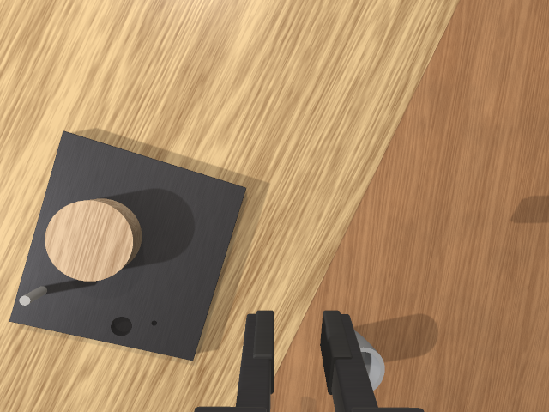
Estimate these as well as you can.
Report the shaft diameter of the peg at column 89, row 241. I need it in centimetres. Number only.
5
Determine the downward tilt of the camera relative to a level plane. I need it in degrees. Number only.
81
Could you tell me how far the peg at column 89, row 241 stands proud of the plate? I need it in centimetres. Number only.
2
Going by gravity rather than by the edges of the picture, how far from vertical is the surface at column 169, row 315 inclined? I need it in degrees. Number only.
90
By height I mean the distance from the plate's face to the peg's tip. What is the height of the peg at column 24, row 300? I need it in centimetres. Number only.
2
